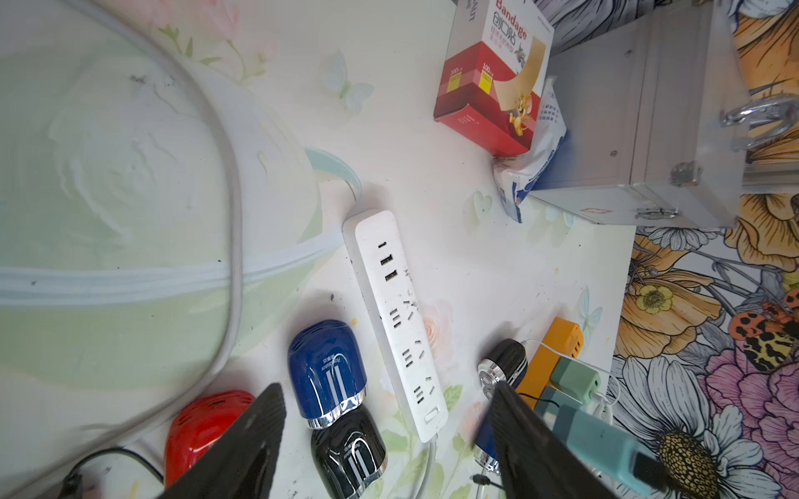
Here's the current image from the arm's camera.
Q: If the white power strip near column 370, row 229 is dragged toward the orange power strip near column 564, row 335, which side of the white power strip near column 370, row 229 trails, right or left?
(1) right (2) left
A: 2
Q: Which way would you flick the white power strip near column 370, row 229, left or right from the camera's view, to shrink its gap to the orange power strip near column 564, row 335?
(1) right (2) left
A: 1
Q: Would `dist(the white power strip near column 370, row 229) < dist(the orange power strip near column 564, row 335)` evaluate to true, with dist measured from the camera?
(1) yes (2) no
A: 1
